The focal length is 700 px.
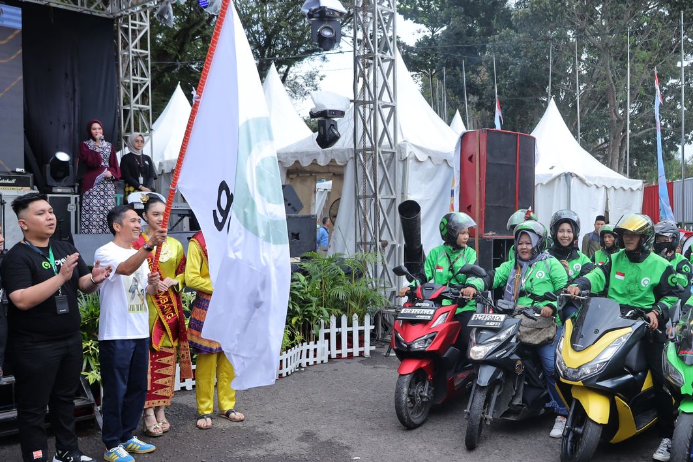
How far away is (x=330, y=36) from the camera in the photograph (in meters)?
10.6

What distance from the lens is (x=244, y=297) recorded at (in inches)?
187

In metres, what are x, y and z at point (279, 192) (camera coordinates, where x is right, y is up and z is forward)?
(-0.45, 0.26, 4.91)

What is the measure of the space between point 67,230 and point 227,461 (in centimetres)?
627

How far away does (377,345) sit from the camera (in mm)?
9453

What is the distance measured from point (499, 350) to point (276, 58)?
24154mm

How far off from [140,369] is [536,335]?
300 cm

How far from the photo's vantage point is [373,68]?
34.7 feet

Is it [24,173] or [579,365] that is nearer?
[579,365]

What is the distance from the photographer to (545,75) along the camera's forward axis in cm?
2830

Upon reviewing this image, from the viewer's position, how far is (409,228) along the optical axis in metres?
8.44

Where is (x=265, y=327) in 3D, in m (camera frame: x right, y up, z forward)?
(-0.54, -0.65, 4.78)

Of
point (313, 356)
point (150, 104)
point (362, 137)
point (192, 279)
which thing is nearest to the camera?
point (192, 279)

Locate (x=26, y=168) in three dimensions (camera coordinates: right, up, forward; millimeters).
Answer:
(-5754, 1131, 13369)

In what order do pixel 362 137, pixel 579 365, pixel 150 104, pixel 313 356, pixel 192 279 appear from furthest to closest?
pixel 150 104 → pixel 362 137 → pixel 313 356 → pixel 192 279 → pixel 579 365

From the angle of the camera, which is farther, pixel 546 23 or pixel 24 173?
pixel 546 23

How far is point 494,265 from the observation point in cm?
1226

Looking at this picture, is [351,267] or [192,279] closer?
[192,279]

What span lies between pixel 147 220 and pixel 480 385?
109 inches

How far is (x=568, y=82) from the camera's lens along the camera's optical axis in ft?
91.2

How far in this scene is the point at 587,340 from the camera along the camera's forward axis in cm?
462

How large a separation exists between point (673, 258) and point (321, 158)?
794 cm

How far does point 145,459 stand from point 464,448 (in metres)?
2.34
